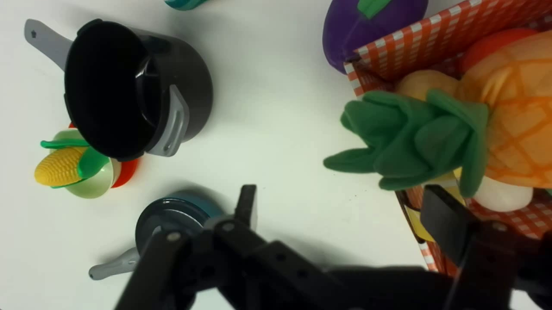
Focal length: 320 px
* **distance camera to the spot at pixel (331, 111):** 30.6 cm
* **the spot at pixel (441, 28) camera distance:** 19.1 cm
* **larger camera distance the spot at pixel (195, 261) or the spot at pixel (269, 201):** The spot at pixel (269, 201)
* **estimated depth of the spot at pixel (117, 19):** 34.2 cm
